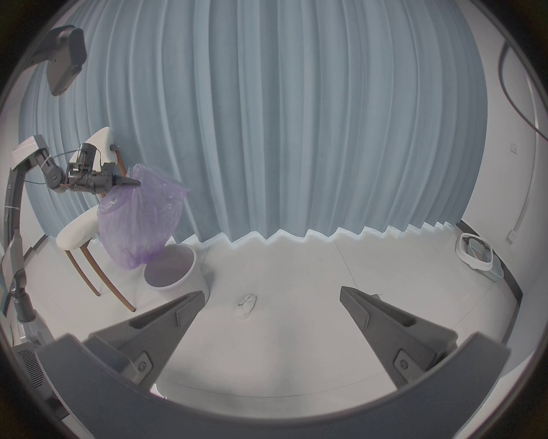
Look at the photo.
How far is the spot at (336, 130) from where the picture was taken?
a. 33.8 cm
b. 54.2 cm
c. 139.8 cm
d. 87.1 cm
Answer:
b. 54.2 cm
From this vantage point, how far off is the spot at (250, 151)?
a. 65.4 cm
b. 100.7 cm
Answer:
a. 65.4 cm
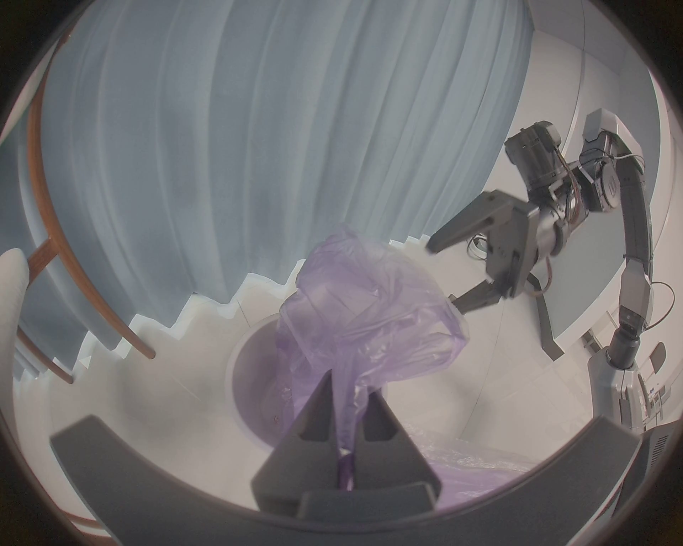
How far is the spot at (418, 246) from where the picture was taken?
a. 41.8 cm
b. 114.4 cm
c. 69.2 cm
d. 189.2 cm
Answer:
b. 114.4 cm
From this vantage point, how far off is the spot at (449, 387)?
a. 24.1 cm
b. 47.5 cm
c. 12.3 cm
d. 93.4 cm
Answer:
b. 47.5 cm
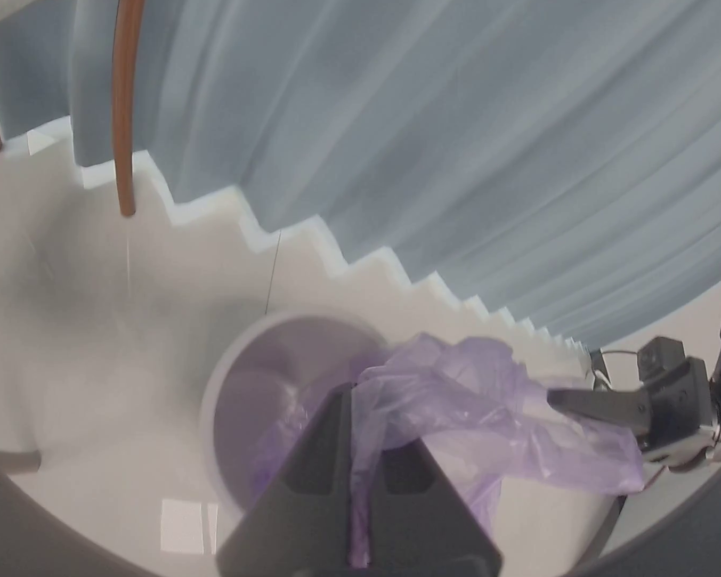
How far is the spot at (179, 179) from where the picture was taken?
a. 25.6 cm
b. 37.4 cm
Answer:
b. 37.4 cm
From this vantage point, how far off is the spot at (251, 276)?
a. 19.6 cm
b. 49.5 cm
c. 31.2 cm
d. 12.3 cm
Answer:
b. 49.5 cm
